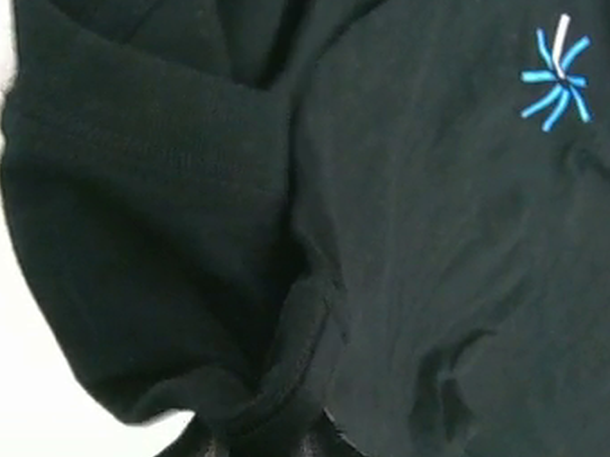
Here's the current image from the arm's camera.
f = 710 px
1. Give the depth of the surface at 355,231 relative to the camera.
From the lens, the surface at 355,231 is about 10.9in away.
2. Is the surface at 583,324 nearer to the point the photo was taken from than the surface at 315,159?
nope
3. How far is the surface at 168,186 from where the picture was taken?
The camera sees the surface at 168,186 at a depth of 8.1in.
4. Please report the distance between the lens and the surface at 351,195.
The surface at 351,195 has a depth from the camera of 10.6in.
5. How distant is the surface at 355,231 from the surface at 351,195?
The direct distance between the surface at 351,195 and the surface at 355,231 works out to 0.6in.
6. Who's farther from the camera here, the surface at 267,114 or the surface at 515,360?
In this photo, of the surface at 267,114 and the surface at 515,360, the more distant one is the surface at 515,360.
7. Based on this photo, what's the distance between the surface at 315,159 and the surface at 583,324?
The direct distance between the surface at 315,159 and the surface at 583,324 works out to 9.6in.
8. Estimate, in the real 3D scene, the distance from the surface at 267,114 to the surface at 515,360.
A string stretched from the surface at 267,114 to the surface at 515,360 would measure 9.1in.
